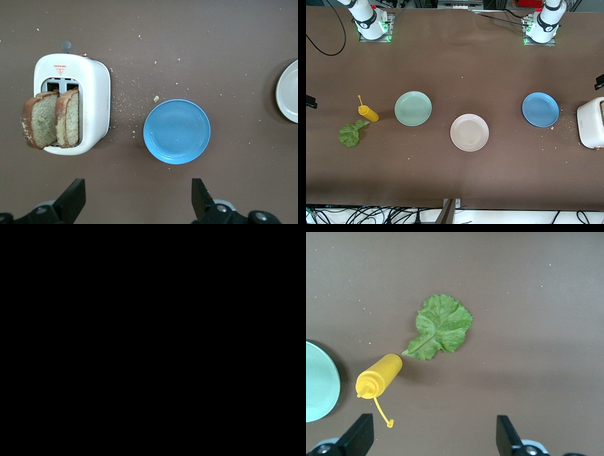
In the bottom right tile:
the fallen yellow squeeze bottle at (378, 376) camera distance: 34.7cm
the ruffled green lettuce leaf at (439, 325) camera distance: 46.0cm
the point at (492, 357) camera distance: 48.2cm
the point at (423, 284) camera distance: 45.0cm
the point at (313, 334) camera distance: 47.0cm
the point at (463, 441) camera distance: 52.2cm
